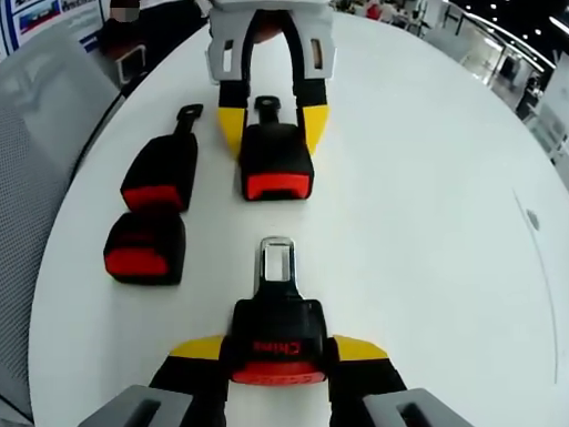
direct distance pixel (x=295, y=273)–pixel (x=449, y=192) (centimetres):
19.5
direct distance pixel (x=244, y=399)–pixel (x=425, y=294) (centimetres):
14.6
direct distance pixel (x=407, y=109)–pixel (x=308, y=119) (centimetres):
22.5
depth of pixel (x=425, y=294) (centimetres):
14.9
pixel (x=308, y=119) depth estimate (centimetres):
18.3
